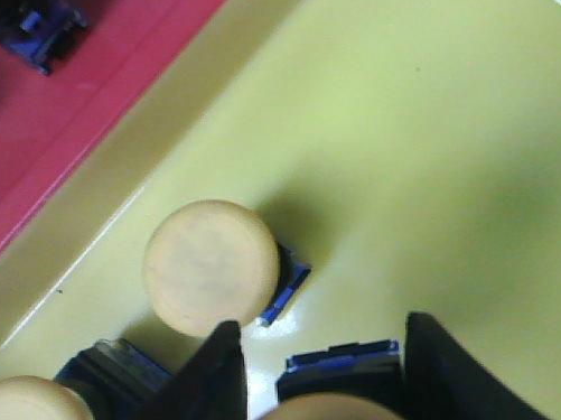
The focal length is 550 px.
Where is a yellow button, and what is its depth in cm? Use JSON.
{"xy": [209, 272], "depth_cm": 15.0}
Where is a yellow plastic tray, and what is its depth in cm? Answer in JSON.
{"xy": [456, 145], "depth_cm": 22.6}
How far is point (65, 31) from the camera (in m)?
0.231
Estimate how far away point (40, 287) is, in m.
0.227
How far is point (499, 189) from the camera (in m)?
0.222
